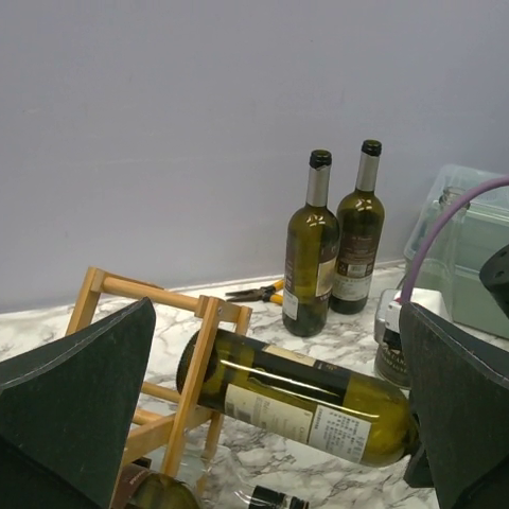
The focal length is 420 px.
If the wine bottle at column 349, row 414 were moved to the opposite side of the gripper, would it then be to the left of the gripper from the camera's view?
yes

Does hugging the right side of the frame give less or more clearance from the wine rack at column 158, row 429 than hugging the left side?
more

